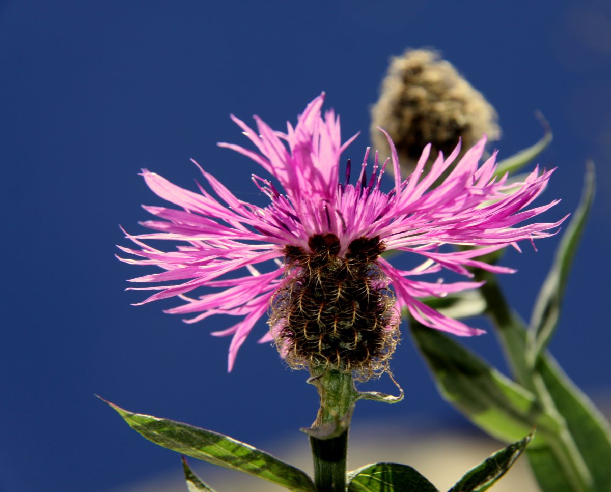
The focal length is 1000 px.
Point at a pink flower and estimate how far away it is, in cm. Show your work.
Position in the image: (336, 219)
Edges: (119, 247), (556, 201)
Size in the image = sqrt((556 - 119)^2 + (247 - 201)^2) = 439 px
Real size ≈ 4.8 cm
Depth = focal length * real size / size in the image = 1000 * 4.8 / 439 = 10.9 cm
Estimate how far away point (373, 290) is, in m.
0.111
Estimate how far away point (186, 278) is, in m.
0.111
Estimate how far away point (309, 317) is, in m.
0.108
